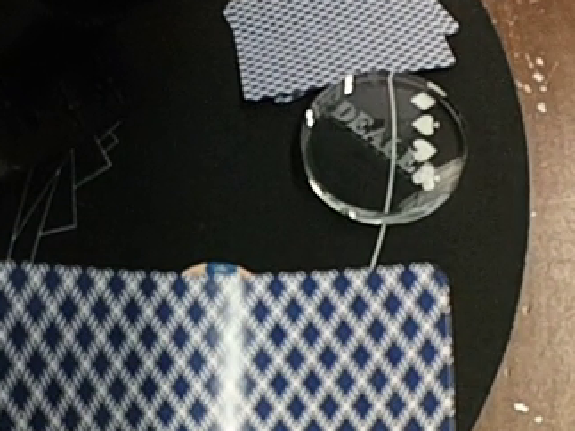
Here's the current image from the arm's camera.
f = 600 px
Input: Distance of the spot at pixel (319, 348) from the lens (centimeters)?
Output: 6.4 cm
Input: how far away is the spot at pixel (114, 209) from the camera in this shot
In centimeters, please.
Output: 22.3 cm
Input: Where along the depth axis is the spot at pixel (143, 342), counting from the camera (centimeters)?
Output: 5.9 cm
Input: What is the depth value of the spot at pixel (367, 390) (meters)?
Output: 0.065 m
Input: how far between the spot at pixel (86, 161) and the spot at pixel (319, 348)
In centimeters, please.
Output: 19.4 cm
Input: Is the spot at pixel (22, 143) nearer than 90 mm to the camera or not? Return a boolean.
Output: False
